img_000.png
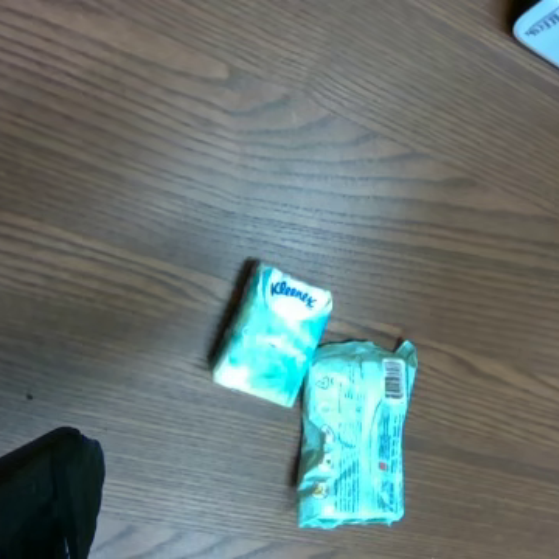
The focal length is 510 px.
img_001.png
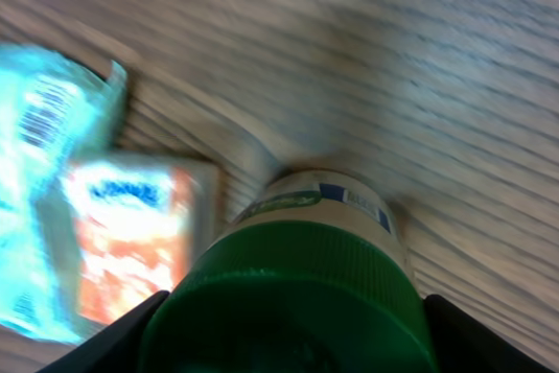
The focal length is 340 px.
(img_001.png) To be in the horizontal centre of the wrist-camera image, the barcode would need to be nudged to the right.
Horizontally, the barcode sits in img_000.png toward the right.
